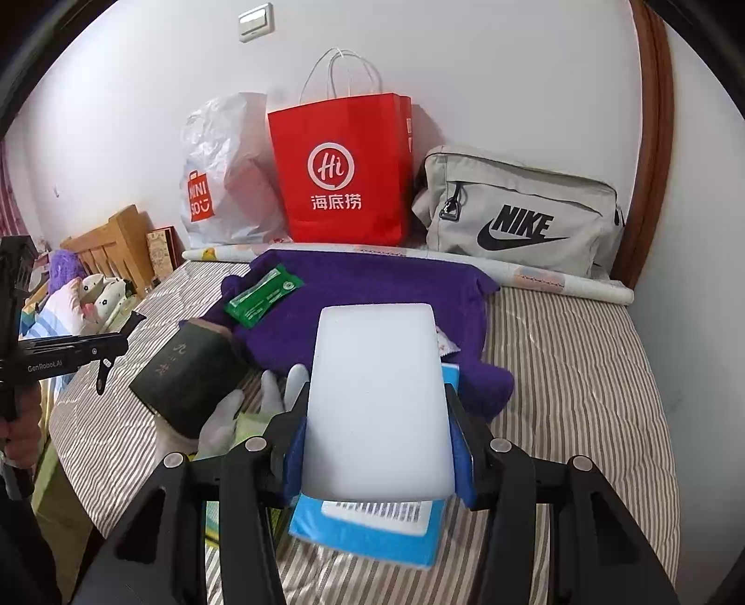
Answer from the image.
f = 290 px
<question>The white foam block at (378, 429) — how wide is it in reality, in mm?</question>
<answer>About 50 mm across.</answer>
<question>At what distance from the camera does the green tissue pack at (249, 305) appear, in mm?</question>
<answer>371 mm, roughly.</answer>
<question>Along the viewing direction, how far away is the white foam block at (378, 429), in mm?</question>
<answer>The camera is 92 mm from the white foam block at (378, 429).</answer>
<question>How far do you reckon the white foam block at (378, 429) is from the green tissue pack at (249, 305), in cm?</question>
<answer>approx 33.5 cm</answer>
